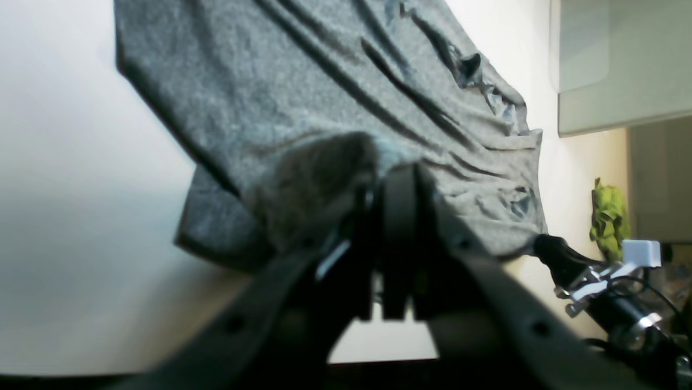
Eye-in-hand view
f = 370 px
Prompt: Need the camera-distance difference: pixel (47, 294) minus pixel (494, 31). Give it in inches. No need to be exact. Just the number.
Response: -15

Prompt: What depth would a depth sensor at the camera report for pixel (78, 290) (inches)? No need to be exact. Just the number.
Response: 9

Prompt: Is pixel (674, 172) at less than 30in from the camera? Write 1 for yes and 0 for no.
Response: 0

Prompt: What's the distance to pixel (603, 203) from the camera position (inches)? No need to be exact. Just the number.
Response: 38

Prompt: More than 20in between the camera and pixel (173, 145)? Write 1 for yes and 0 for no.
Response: 0

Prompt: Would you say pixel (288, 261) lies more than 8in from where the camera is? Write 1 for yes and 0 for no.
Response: 0

